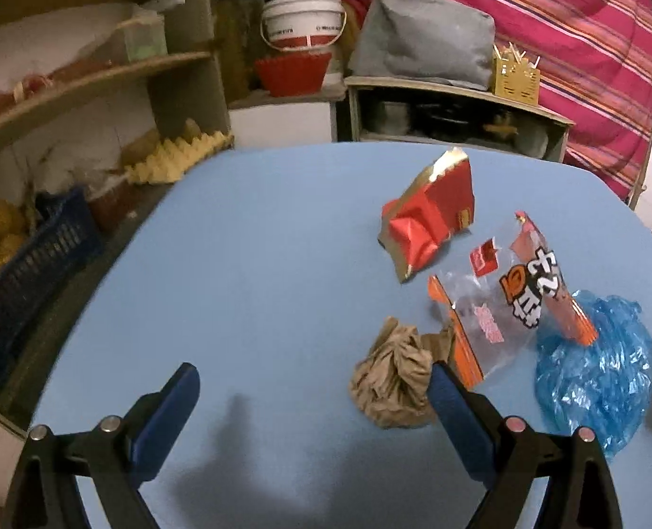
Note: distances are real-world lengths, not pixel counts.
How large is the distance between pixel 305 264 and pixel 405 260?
0.236 feet

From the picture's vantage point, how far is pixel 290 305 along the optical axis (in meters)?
0.184

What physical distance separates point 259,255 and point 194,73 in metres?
0.761

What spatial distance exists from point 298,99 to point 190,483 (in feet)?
2.777

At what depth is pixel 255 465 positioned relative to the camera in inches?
4.35

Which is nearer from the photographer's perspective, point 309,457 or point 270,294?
point 309,457

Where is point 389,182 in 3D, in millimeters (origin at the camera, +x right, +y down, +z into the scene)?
(67, -88, 298)

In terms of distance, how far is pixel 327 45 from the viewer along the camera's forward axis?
0.812 m

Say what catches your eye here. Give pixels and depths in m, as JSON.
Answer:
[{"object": "brown wad", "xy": [393, 386], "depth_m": 0.115}]

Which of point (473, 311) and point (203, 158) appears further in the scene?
point (203, 158)

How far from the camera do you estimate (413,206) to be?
7.41 inches

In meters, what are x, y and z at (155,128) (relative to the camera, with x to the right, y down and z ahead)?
(-0.545, -0.455, 0.756)

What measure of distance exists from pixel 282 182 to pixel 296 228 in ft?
0.315

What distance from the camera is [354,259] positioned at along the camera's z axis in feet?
0.698

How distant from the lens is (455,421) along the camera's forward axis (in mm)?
79

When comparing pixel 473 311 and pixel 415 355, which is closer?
pixel 415 355

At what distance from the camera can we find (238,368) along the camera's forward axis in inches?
5.97

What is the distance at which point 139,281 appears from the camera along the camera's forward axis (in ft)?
0.702
